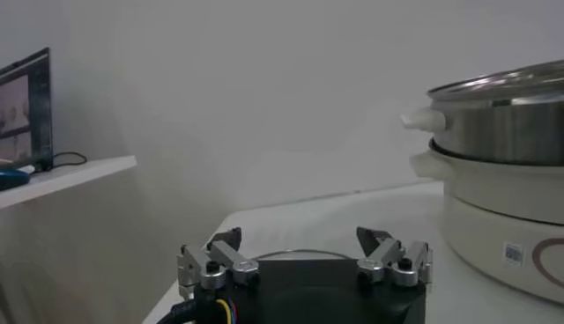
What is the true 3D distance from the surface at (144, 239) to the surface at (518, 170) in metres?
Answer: Around 0.863 metres.
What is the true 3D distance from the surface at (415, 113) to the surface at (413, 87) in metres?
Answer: Around 0.298 metres.
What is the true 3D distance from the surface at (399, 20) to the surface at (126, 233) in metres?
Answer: Around 0.884 metres.
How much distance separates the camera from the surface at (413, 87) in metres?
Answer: Around 0.615 metres.
